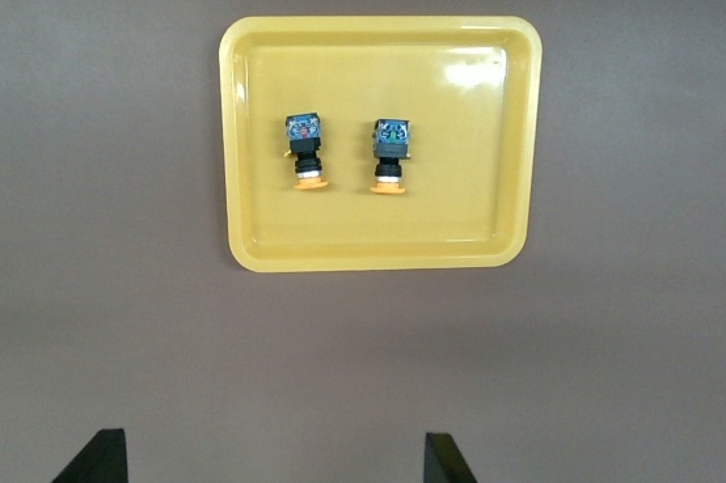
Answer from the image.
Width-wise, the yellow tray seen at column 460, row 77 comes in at 333 millimeters.
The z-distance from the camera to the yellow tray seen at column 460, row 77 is 553 millimeters.
